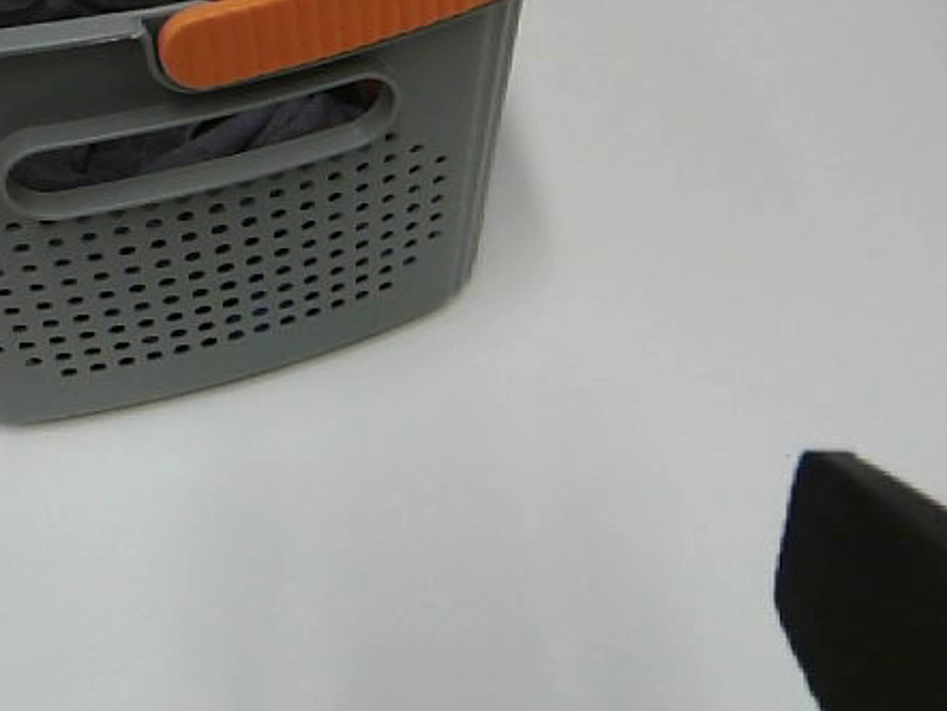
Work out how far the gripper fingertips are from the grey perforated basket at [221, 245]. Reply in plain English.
Distance from the fingertips to the grey perforated basket at [221, 245]: 9.6 in.
